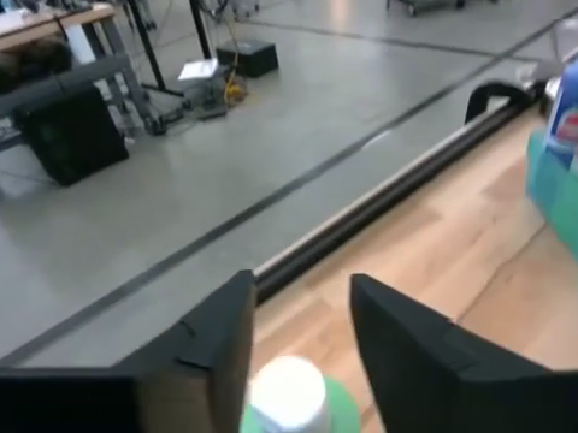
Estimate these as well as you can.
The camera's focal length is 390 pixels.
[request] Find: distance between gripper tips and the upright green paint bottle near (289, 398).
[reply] around 48mm
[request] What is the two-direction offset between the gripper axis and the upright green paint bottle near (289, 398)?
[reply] 2mm to the left, then 48mm down
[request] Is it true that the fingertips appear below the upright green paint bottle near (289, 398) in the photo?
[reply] no
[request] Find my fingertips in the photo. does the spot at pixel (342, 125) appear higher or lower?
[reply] higher
